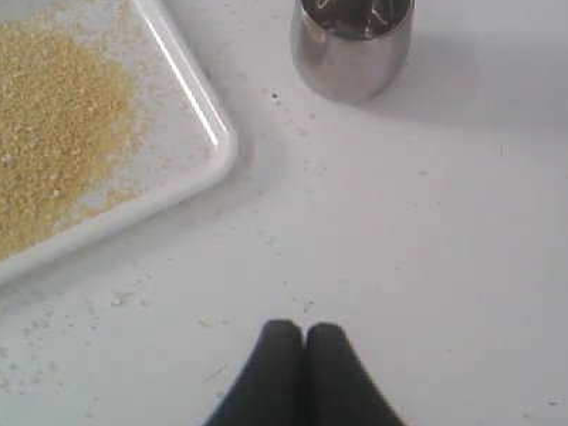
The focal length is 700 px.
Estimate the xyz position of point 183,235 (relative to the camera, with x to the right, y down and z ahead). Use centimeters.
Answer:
(-6.0, 1.3, 42.4)

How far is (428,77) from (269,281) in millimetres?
179

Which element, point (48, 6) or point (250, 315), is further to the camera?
point (48, 6)

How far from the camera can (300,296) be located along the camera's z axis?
405 millimetres

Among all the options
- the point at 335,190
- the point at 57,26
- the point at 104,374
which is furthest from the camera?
the point at 57,26

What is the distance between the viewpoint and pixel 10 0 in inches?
19.56

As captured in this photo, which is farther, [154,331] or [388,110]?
[388,110]

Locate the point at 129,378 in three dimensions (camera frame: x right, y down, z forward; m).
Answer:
(-0.084, 0.090, 0.388)

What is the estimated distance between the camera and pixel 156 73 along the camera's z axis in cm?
47.3

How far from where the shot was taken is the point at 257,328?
1.302 feet

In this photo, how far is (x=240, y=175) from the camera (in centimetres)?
44.0

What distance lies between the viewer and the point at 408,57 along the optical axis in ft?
1.56

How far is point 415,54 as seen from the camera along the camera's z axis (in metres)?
0.48

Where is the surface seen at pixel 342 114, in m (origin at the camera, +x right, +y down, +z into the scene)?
(0.039, -0.065, 0.457)

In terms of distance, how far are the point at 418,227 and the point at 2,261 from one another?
0.803ft

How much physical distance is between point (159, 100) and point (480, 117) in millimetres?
211

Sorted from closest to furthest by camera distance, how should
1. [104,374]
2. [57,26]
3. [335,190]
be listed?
1. [104,374]
2. [335,190]
3. [57,26]

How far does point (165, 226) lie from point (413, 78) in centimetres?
19.2

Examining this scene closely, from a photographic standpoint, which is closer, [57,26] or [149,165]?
[149,165]

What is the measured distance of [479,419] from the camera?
372mm

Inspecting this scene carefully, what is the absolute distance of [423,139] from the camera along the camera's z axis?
17.61 inches

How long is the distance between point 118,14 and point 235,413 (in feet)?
1.49

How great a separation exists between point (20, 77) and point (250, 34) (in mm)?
155
